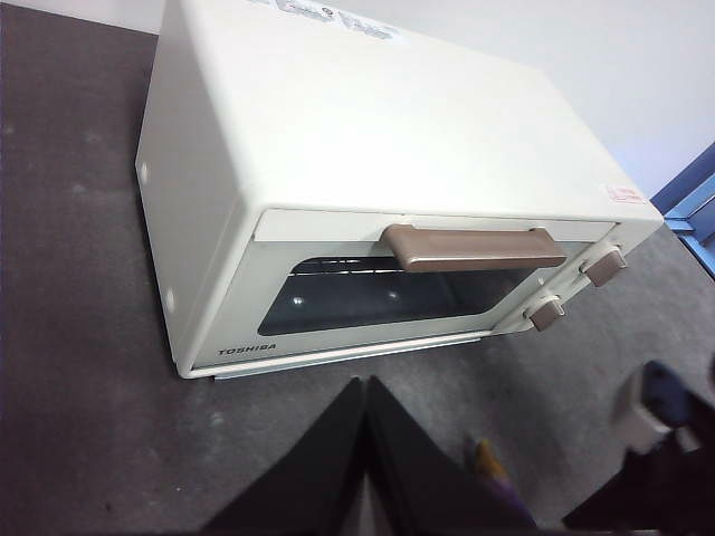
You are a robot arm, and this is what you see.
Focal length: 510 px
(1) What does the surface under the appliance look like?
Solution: It is a dark grey, flat surface with a few small specks on it.
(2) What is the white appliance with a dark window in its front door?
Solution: It is a Toshiba toaster oven.
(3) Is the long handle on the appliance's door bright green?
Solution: No, the long handle on the door is brown.
(4) Identify the one closer to the camera: the spot at pixel (x=457, y=385) or the oven at (x=369, y=168).
Solution: The oven at (x=369, y=168)
(5) what depth is the spot at pixel (x=5, y=498) at
Solution: Around 286 mm
(6) Tell me if the spot at (x=492, y=475) is nearer to the camera than 600 mm. Answer yes or no.
Solution: Yes
(7) Which one's further back, the spot at pixel (x=329, y=120) or the spot at pixel (x=474, y=515)?
Solution: The spot at pixel (x=329, y=120)
